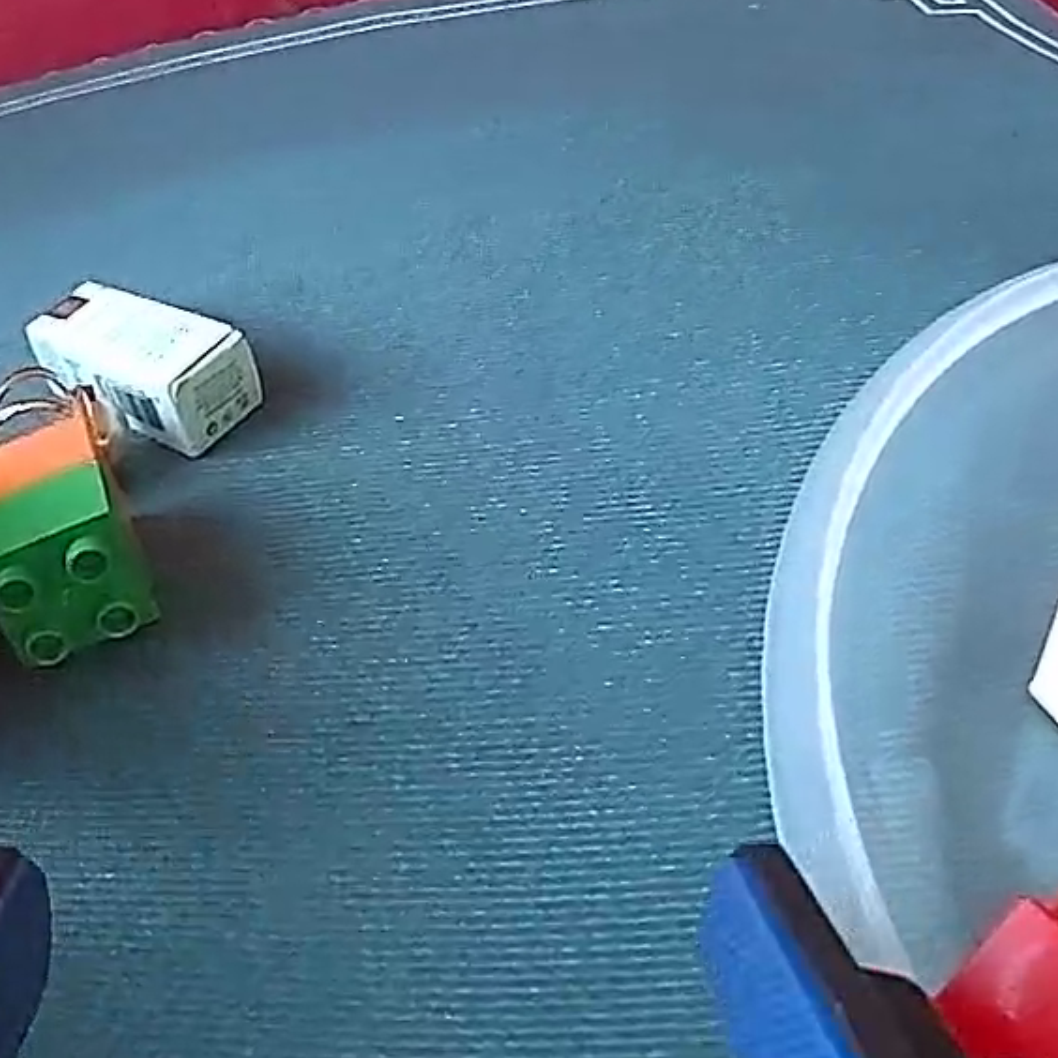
Can I get the width of the white box at (171,370), in centimeters?

3.1 cm

